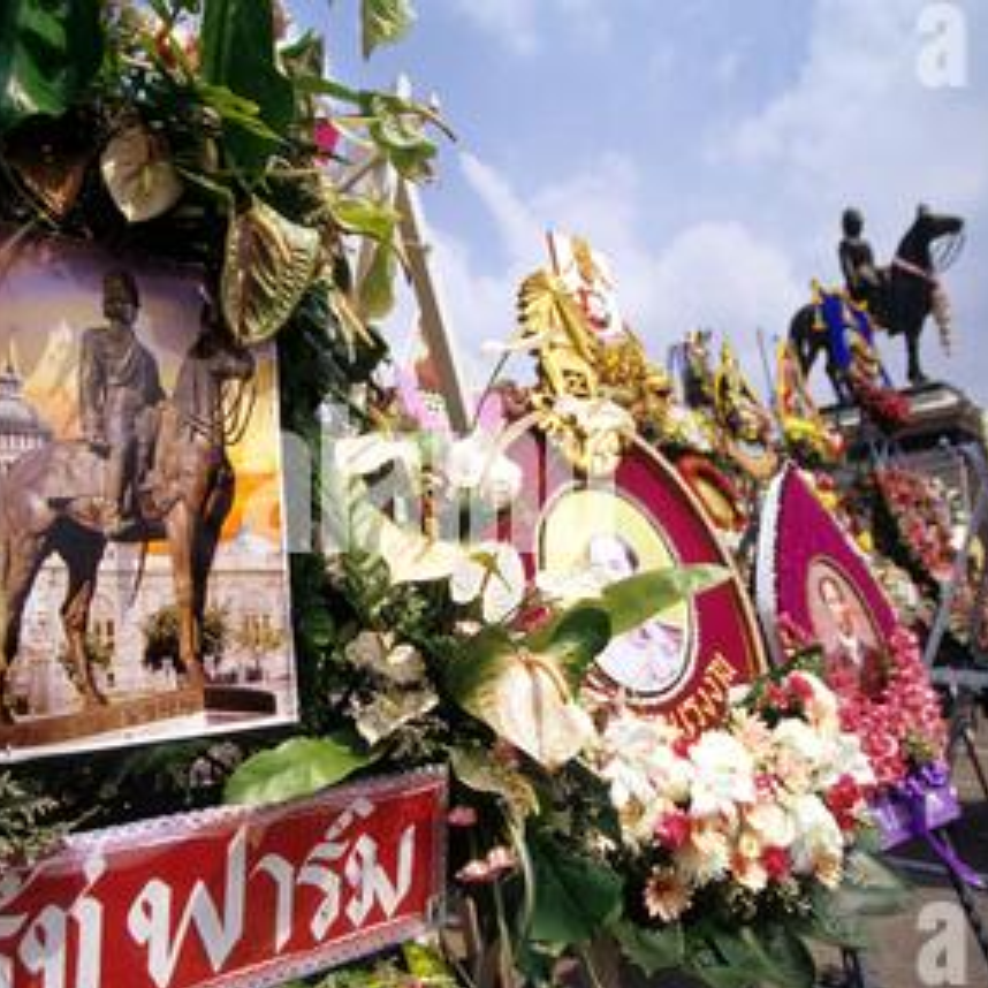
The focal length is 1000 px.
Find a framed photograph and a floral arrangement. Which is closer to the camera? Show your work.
Framed photograph: at (98, 499), depth ≈ 86.2 cm
Floral arrangement: at (744, 830), depth ≈ 118.6 cm
Depths: 86.2 < 118.6
Closer to the camera: framed photograph
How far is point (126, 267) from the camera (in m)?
0.90
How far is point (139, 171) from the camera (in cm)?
86.0
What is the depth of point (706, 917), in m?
1.19
